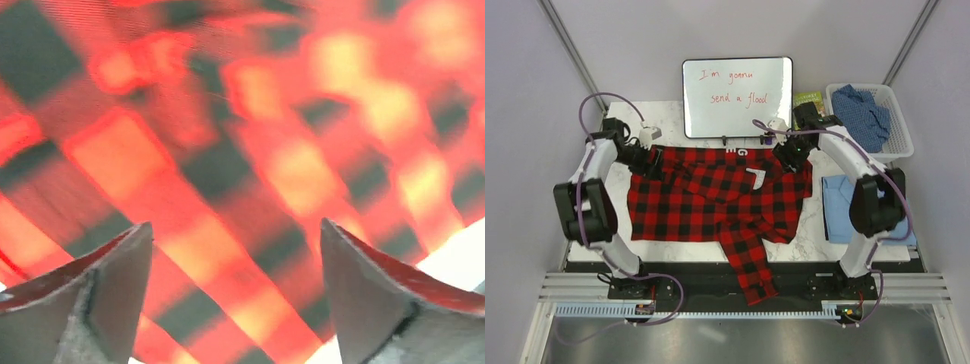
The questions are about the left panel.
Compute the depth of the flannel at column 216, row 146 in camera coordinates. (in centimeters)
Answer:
21.7
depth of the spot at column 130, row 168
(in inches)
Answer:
8.1
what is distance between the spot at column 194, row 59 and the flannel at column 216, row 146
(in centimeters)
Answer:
5.1
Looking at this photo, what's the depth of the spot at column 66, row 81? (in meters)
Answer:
0.178
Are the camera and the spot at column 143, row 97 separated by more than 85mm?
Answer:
Yes.
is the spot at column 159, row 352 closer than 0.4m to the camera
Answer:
Yes.
